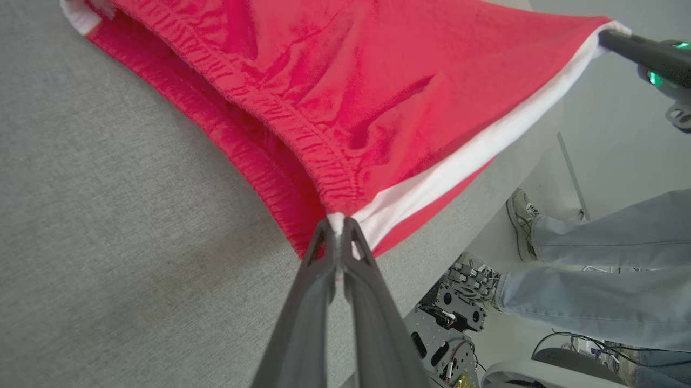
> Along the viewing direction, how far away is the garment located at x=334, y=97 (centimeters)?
18.4 cm
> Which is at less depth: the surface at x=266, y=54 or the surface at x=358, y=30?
the surface at x=266, y=54
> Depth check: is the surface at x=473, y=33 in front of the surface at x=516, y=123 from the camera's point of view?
no
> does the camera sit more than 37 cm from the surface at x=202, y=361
no
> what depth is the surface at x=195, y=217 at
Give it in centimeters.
16.1 cm
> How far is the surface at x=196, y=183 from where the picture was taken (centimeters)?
16.2 cm
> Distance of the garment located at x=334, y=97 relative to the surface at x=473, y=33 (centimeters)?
13.6 cm
